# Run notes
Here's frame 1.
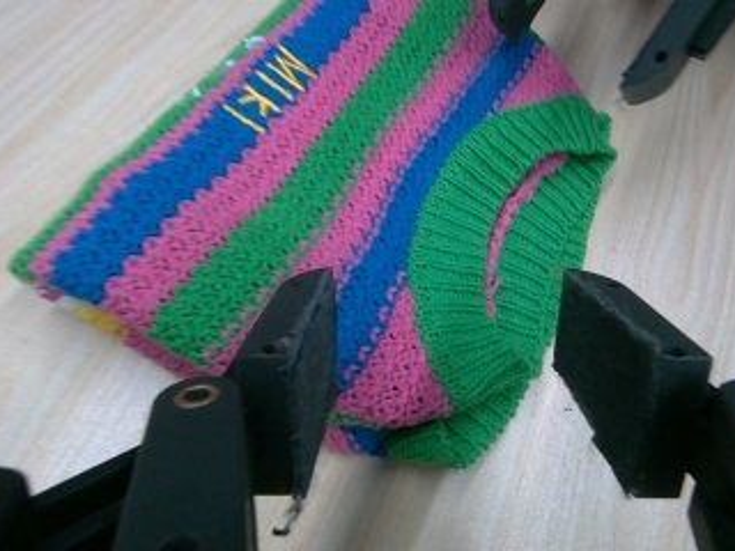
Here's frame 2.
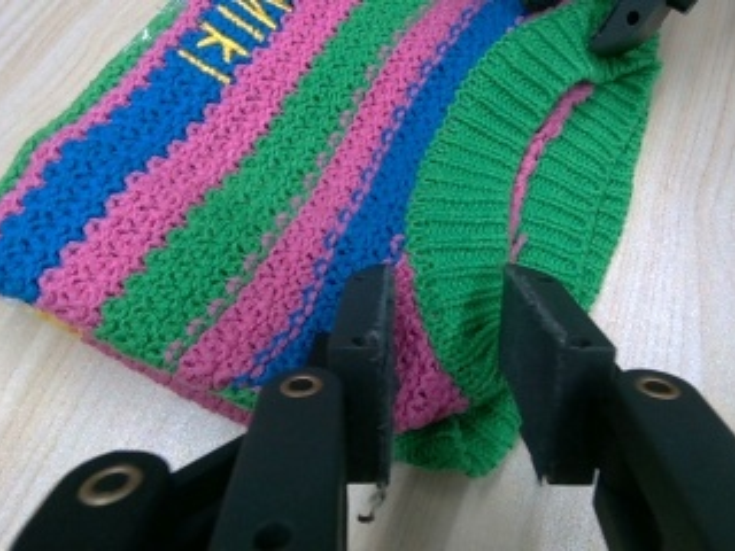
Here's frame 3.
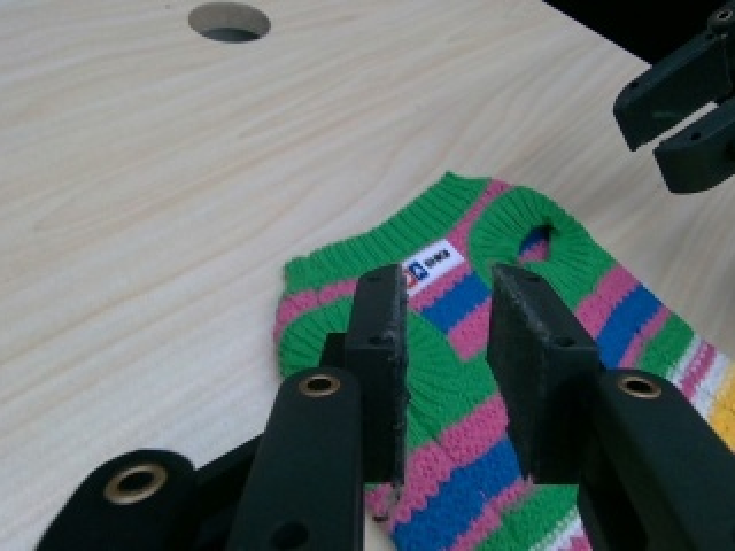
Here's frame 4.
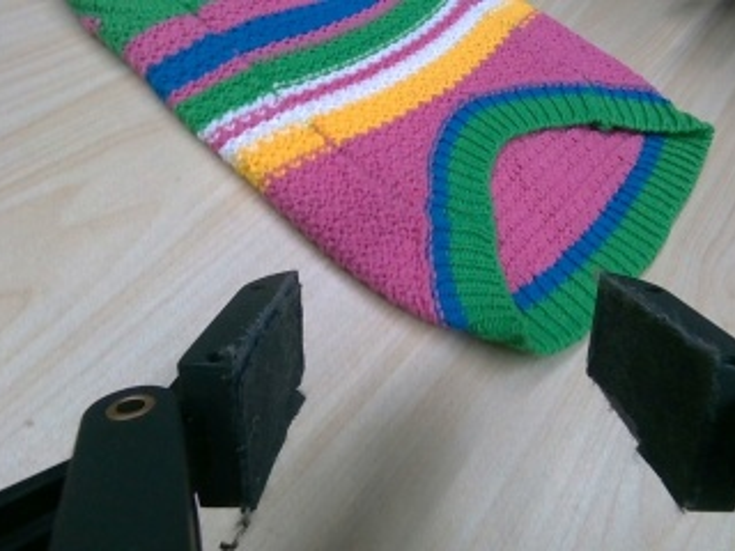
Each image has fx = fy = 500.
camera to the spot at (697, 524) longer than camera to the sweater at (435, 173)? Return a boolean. false
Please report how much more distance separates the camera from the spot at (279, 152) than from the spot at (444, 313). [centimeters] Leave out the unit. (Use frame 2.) 2.7
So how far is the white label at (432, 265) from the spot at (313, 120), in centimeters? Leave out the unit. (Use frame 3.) 11.5
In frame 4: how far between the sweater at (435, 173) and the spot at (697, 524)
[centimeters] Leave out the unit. 12.9
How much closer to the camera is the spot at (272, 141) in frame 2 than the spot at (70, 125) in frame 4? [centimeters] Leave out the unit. 5.1
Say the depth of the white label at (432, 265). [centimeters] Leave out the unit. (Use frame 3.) 21.8
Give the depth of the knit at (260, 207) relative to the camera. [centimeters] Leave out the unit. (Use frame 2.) 11.5
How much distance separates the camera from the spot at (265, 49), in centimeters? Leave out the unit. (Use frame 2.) 12.9
